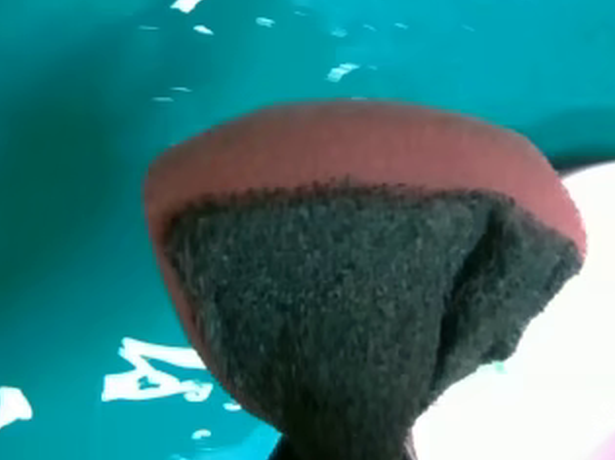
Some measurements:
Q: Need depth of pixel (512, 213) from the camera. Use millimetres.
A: About 69 mm
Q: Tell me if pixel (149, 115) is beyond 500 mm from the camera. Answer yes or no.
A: No
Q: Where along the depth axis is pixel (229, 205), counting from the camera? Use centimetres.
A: About 6.9 cm
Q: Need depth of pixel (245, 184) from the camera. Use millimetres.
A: About 70 mm
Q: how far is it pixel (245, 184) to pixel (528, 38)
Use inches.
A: About 8.0 in
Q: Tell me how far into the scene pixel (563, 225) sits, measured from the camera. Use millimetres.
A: About 74 mm
